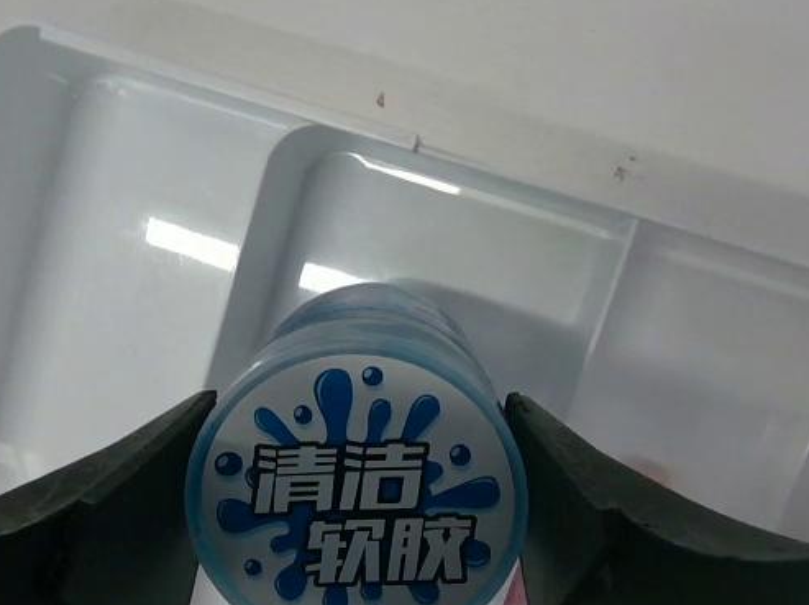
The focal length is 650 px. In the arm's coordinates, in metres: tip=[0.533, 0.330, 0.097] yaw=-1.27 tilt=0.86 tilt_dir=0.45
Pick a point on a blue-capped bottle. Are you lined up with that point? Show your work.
Blue-capped bottle: pixel (356, 482)
Going straight down, the gripper lands at: (361, 409)
Gap right in the image: about 0.007 m
Gap up in the image: about -0.008 m
Image right, in the arm's axes = (cos(yaw), sin(yaw)) = (cos(-1.27), sin(-1.27)) = (0.296, -0.955)
Image up, in the arm's axes = (-sin(yaw), cos(yaw)) = (0.955, 0.296)
Move = gap right * image right + gap up * image up = 0.007 * (0.296, -0.955) + (-0.008) * (0.955, 0.296) = (-0.006, -0.009) m
New position = tip + move = (0.533, 0.330) + (-0.006, -0.009) = (0.527, 0.321) m
Length of the move = sqrt((-0.006)^2 + (-0.009)^2) = 0.011 m
Lined up (within 0.02 m)? 0.011 < 0.02, so yes
